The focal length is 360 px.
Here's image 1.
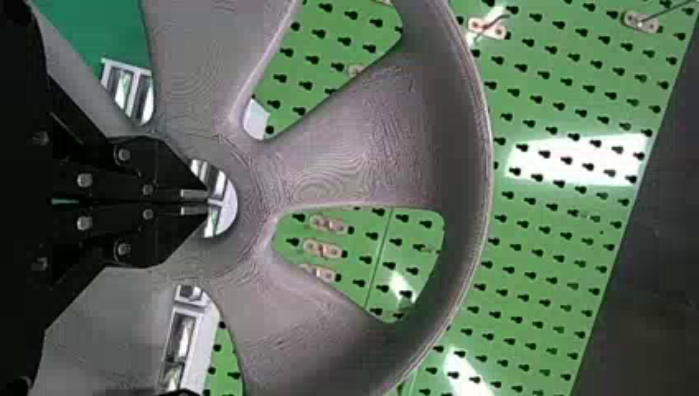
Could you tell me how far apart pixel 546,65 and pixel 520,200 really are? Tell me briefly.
The Euclidean distance from pixel 546,65 to pixel 520,200 measures 27.3 cm.

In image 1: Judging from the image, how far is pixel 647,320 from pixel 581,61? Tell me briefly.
The Euclidean distance from pixel 647,320 to pixel 581,61 measures 63.5 cm.

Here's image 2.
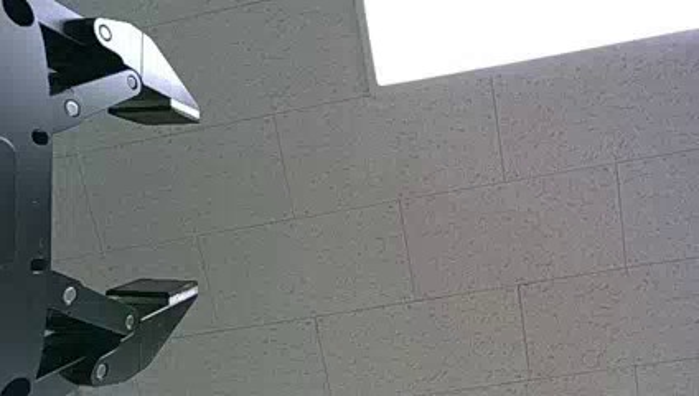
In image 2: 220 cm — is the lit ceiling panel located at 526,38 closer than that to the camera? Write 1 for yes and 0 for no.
1

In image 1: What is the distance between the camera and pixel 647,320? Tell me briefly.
Measured from the camera, pixel 647,320 is 84.5 cm away.

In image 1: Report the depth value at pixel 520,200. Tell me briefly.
Along the camera's viewing axis, pixel 520,200 is 72.5 cm out.

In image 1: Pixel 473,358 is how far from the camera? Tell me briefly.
Pixel 473,358 sits 75.2 cm from the camera.

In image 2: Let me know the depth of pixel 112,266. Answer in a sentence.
Seen from the camera, pixel 112,266 lies at a depth of 104.6 cm.

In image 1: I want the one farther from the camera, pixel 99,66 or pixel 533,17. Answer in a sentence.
In terms of distance to the camera, between pixel 99,66 and pixel 533,17 the larger belongs to pixel 533,17.

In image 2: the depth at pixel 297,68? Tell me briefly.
In camera coordinates, pixel 297,68 has a depth of 95.6 cm.

